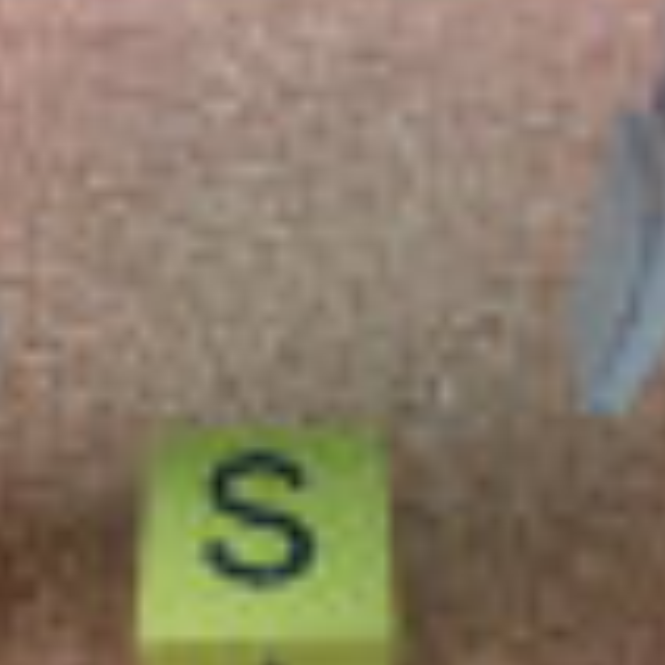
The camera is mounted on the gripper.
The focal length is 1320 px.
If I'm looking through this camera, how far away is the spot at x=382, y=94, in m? About 0.294 m from the camera.
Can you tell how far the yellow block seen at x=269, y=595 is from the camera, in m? Depth: 0.173 m.
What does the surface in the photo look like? speckled and brownish
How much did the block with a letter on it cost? can't tell from the photo
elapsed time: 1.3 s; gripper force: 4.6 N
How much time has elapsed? 1.3 s
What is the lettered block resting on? the speckled surface
